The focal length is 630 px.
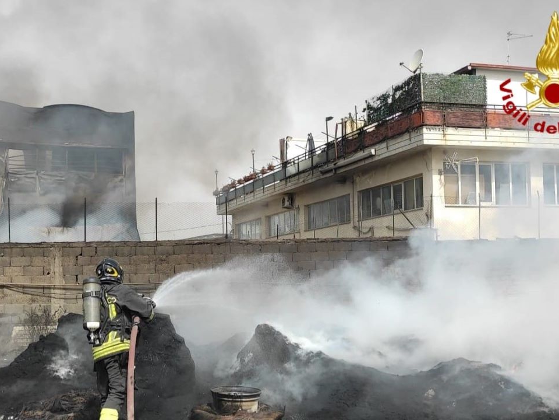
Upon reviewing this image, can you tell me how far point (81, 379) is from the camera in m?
9.08

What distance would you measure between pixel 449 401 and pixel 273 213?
21.6 metres

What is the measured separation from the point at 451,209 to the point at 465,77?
13.4 feet

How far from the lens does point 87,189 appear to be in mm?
18248

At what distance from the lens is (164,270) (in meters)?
12.5

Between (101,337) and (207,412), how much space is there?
1.71m

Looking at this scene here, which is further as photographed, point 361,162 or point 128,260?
point 361,162

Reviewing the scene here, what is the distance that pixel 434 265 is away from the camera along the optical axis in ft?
43.6

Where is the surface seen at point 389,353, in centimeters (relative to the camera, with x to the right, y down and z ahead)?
(182, 237, 1045)

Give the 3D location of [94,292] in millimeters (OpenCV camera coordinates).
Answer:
(-1887, 839, 6366)

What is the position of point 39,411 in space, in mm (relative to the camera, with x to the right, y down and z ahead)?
(-2873, 2412, 7490)

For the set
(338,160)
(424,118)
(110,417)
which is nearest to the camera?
(110,417)

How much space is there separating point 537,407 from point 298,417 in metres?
2.91

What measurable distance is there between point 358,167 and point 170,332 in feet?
43.0

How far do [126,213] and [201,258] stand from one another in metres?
3.13

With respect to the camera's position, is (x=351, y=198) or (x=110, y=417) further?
(x=351, y=198)

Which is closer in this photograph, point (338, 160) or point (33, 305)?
point (33, 305)

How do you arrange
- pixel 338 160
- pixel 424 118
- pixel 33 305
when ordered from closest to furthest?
pixel 33 305 < pixel 424 118 < pixel 338 160

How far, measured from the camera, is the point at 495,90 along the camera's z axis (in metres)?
20.3

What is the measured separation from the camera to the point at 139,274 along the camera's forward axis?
1231 cm

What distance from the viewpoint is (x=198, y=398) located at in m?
8.42

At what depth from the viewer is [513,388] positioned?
8050 mm

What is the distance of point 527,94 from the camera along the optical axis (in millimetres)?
20426
